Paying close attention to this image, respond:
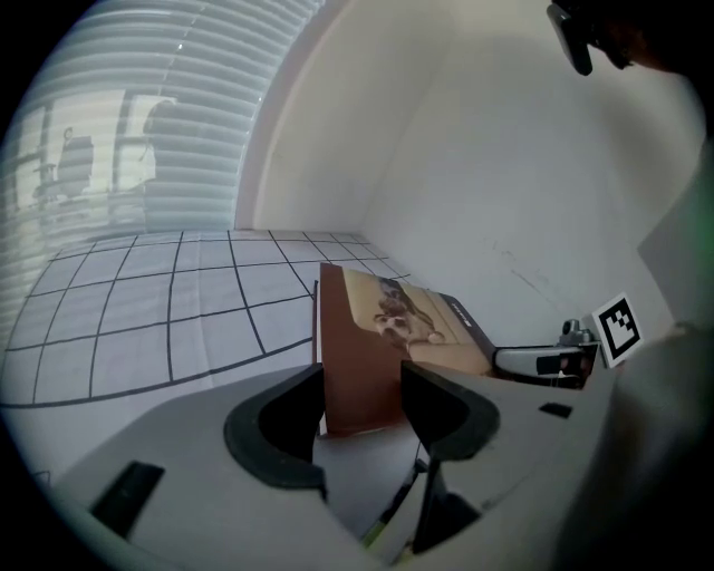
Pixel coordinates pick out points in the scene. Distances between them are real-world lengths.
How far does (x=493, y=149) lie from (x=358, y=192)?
29.1cm

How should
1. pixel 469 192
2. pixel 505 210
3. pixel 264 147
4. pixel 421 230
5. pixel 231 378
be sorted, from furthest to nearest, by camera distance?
pixel 421 230
pixel 469 192
pixel 505 210
pixel 264 147
pixel 231 378

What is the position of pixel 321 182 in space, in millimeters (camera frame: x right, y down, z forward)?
(-67, -187, 277)

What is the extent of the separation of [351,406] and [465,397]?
0.206 feet

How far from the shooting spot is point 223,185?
191mm

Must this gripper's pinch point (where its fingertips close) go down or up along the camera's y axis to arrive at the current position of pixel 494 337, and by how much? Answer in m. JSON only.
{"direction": "down", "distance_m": 0.048}

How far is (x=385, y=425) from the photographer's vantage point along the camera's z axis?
82mm

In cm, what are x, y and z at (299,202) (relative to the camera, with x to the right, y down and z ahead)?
(-10.5, -14.7, 27.4)

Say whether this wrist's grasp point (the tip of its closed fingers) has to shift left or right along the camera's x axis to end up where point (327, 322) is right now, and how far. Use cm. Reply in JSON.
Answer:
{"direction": "left", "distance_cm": 2.9}

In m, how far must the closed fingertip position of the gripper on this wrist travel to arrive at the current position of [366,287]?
0.064

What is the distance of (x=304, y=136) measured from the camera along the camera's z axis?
0.204 m

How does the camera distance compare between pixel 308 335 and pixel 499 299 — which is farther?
pixel 499 299

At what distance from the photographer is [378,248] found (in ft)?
1.356

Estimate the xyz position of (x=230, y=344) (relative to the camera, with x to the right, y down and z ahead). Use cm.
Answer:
(-9.6, 4.5, 10.4)

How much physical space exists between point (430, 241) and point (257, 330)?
0.337 m

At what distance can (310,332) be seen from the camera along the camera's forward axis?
14.5cm

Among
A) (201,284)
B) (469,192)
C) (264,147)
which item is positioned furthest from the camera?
(469,192)

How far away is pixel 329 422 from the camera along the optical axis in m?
0.075

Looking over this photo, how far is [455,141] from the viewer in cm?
25.4

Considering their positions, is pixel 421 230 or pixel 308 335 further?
pixel 421 230

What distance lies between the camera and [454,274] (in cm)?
30.6

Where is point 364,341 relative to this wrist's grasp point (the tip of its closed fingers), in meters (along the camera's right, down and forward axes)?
(-0.004, -0.014, 0.003)

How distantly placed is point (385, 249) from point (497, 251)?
0.240m

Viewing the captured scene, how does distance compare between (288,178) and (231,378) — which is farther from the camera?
(288,178)

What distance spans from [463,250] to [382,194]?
0.232 meters

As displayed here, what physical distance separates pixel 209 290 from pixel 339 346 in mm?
134

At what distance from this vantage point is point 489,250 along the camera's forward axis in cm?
25.9
